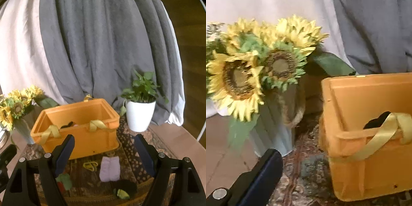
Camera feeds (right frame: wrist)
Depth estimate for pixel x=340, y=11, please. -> 0.50 m
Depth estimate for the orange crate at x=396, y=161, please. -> 0.28 m
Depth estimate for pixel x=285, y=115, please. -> 0.37 m
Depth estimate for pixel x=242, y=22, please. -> 0.36 m
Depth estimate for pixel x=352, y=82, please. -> 0.41 m
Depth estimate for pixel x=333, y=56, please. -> 0.45 m
